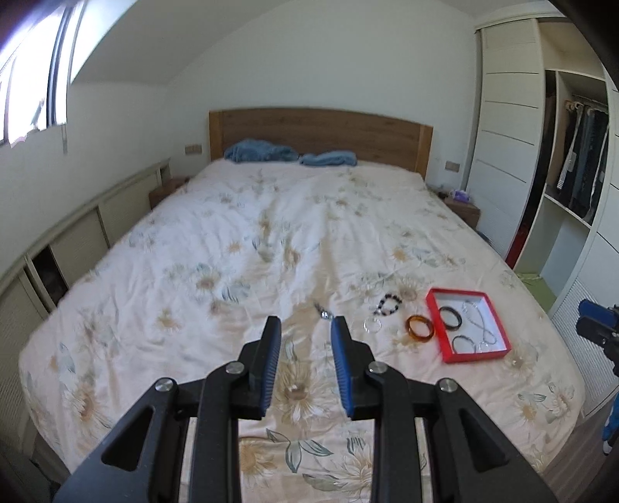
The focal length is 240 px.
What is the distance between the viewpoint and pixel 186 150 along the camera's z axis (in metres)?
1.794

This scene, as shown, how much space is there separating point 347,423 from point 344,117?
6.284ft

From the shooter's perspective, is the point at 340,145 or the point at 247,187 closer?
the point at 247,187

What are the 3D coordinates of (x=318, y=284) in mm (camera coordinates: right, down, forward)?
(29, 60, 587)

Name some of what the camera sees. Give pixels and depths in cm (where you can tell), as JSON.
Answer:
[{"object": "black bead bracelet", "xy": [388, 304]}, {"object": "amber bangle", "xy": [420, 328]}, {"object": "clear ring", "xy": [372, 325]}, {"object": "bed", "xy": [248, 248], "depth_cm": 71.6}, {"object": "silver necklace", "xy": [480, 319]}, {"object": "white wardrobe", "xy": [503, 163]}]

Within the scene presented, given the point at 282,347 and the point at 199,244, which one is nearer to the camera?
the point at 282,347

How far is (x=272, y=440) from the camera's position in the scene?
0.904ft

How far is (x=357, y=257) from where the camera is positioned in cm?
73.3

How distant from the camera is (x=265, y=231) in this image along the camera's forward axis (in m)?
0.831

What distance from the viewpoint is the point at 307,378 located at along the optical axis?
0.402 meters

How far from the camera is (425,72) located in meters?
1.354

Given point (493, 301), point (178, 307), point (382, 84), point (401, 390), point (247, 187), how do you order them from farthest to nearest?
1. point (382, 84)
2. point (247, 187)
3. point (493, 301)
4. point (178, 307)
5. point (401, 390)

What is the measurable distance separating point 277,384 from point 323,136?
1.791m

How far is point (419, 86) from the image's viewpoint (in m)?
1.440

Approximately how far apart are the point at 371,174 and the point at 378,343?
127.2 centimetres

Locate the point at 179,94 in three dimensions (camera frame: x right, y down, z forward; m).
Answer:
(-1.100, -1.440, 1.468)

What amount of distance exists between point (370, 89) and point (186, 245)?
5.853 feet

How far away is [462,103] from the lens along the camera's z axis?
1.453 metres
